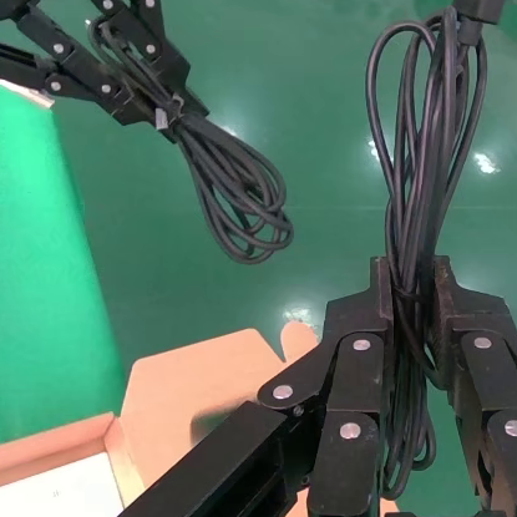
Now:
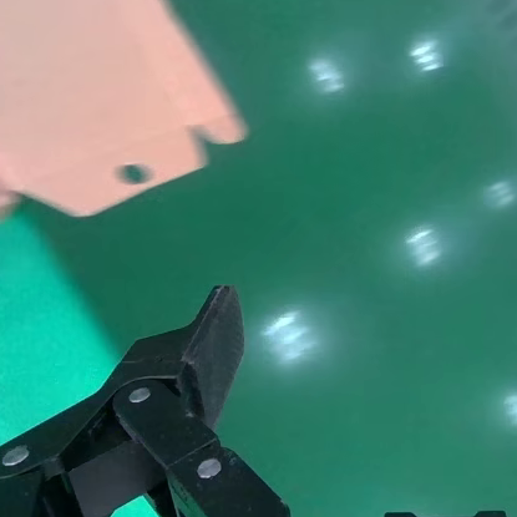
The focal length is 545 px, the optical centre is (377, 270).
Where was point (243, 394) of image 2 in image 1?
out of view
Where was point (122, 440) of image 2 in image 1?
on the gripper
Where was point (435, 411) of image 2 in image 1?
out of view
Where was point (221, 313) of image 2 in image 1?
on the gripper
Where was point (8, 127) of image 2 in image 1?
out of view
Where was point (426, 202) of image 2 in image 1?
out of view
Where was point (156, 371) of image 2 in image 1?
on the gripper
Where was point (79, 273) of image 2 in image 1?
out of view
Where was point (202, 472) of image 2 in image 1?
on the gripper
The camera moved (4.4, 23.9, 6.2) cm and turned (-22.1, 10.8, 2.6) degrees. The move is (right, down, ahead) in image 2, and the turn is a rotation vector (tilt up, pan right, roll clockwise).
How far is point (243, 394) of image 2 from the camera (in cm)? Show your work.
Match in image 1: out of view, so can't triangulate
Estimated depth ≈ 48.4 cm
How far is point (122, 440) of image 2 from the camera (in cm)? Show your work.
Match in image 1: it moves with the camera, so can't triangulate
Estimated depth ≈ 9.6 cm
